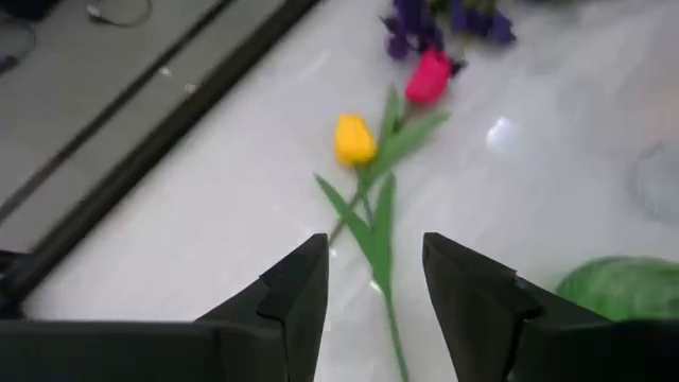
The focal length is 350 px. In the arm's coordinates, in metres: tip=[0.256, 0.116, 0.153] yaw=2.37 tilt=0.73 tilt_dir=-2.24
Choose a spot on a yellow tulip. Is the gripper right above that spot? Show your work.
Yellow tulip: pixel (355, 139)
Where the gripper would land: (376, 299)
Error right in the picture ≈ -0.012 m
Error up in the picture ≈ 0.125 m
Picture right, in the arm's axes = (cos(yaw), sin(yaw)) = (cos(2.37), sin(2.37)) = (-0.717, 0.697)
Picture up, in the arm's axes = (-sin(yaw), cos(yaw)) = (-0.697, -0.717)
Move = error right * picture right + error up * picture up = -0.012 * (-0.717, 0.697) + 0.125 * (-0.697, -0.717) = (-0.079, -0.098) m
Goal = tip + move = (0.256, 0.116) + (-0.079, -0.098) = (0.177, 0.018) m
Length of the move = sqrt((-0.079)^2 + (-0.098)^2) = 0.126 m
Lined up (within 0.02 m)? 0.126 >= 0.02, so no
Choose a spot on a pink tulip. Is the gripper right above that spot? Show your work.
Pink tulip: pixel (430, 76)
Where the gripper would land: (376, 299)
Error right in the picture ≈ 0.051 m
Error up in the picture ≈ 0.177 m
Picture right, in the arm's axes = (cos(yaw), sin(yaw)) = (cos(2.37), sin(2.37)) = (-0.717, 0.697)
Picture up, in the arm's axes = (-sin(yaw), cos(yaw)) = (-0.697, -0.717)
Move = error right * picture right + error up * picture up = 0.051 * (-0.717, 0.697) + 0.177 * (-0.697, -0.717) = (-0.160, -0.091) m
Goal = tip + move = (0.256, 0.116) + (-0.160, -0.091) = (0.096, 0.025) m
Length of the move = sqrt((-0.160)^2 + (-0.091)^2) = 0.184 m
Lined up (within 0.02 m)? 0.184 >= 0.02, so no
